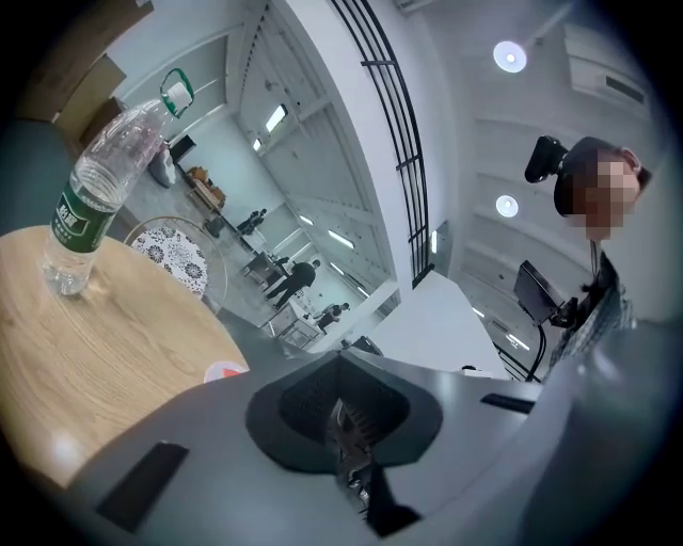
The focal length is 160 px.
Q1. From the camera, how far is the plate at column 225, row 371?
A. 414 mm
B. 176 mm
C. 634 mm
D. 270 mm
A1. D

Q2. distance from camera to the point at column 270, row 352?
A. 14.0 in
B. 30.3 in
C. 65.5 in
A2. C

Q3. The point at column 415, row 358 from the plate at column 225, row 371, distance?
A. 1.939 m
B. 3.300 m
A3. B

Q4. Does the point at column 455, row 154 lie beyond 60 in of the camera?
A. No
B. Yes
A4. B

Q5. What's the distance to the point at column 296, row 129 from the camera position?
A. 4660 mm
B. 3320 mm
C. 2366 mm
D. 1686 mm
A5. C

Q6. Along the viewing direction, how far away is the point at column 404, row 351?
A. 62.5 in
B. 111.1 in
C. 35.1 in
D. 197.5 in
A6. B

